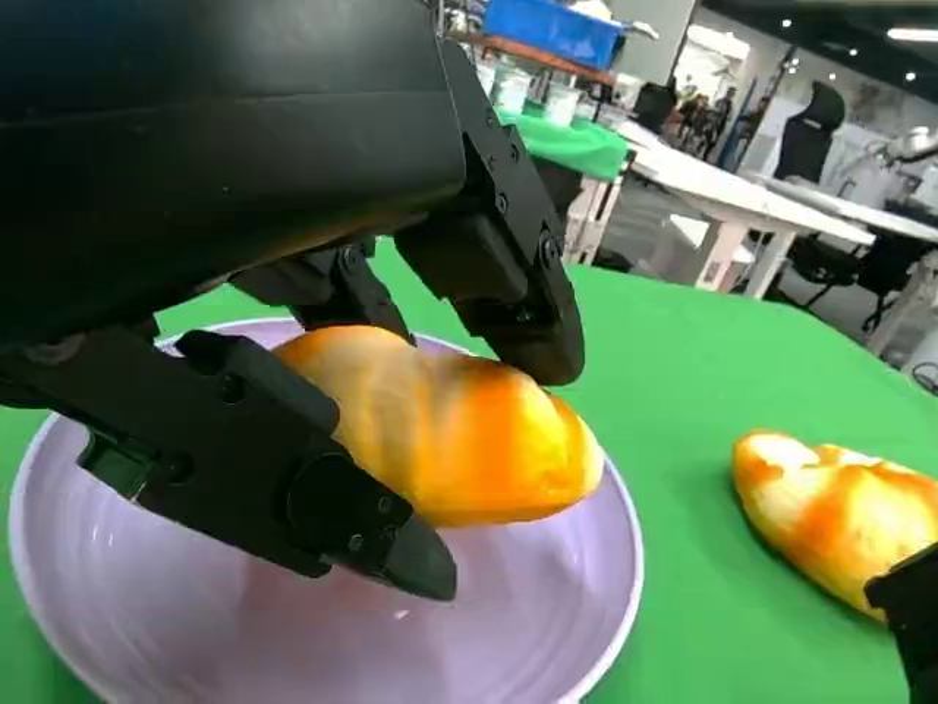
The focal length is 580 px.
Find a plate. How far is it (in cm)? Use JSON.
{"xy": [157, 612], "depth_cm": 15.4}
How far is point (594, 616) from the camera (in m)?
0.178
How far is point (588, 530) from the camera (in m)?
0.219
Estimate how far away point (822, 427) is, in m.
0.385
